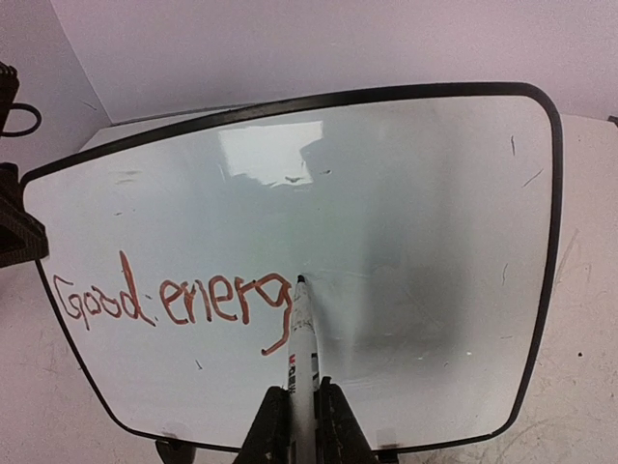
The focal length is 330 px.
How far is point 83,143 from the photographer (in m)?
0.716

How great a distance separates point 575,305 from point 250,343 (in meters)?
0.282

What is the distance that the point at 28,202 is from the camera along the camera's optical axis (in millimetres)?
158

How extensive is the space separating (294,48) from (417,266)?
51.0 cm

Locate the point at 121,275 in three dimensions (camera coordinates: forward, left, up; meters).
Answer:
(0.163, 0.099, -0.023)

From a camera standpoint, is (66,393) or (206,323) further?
(66,393)

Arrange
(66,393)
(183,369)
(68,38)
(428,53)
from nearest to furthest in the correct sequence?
(183,369) < (66,393) < (428,53) < (68,38)

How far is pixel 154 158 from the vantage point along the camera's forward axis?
13.9 cm

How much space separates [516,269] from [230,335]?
0.145 meters

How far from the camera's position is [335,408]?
0.078 meters

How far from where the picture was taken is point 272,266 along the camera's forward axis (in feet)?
0.489

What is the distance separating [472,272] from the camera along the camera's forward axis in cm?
13.7

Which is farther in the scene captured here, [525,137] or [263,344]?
[263,344]

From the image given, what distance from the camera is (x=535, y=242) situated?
12.8cm

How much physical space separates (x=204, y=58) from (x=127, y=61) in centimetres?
20.8

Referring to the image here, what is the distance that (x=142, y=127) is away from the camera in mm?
646

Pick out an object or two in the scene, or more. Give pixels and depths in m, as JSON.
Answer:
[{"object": "white marker", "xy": [302, 338], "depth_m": 0.112}]

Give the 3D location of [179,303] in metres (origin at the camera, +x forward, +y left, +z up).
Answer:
(0.163, 0.064, -0.036)
